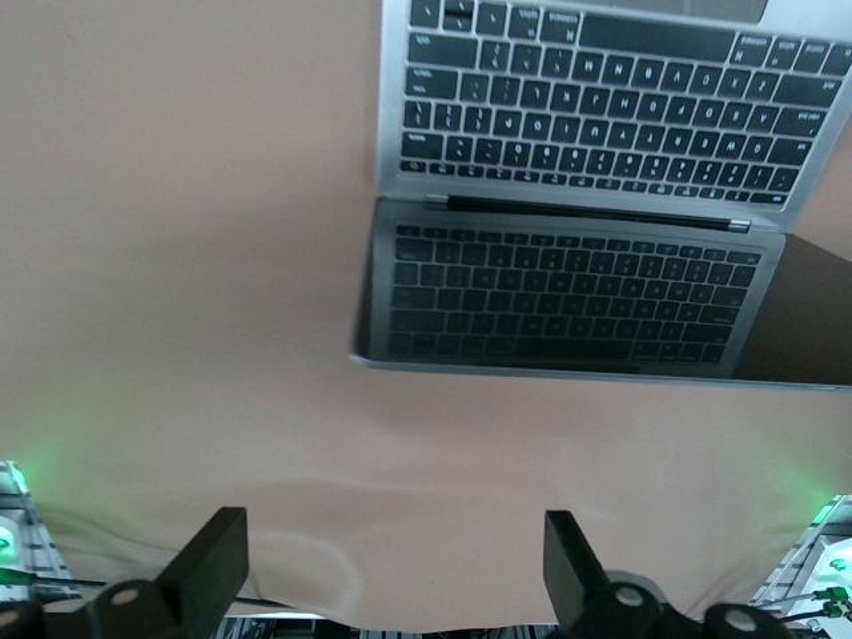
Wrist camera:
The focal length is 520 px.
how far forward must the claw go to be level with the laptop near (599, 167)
7.5in

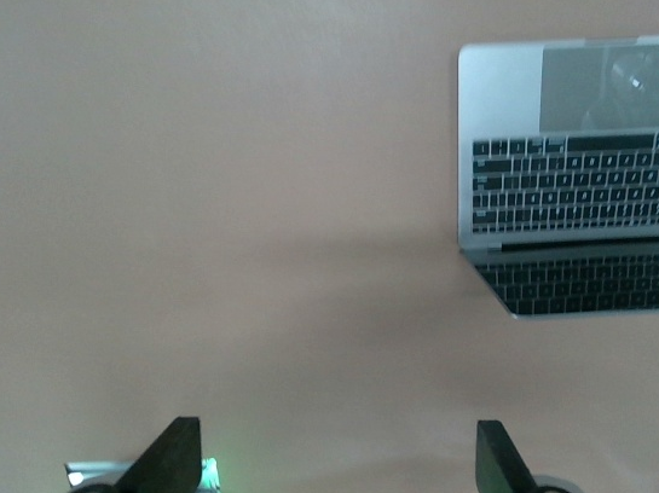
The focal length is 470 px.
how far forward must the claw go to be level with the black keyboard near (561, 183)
13.7in

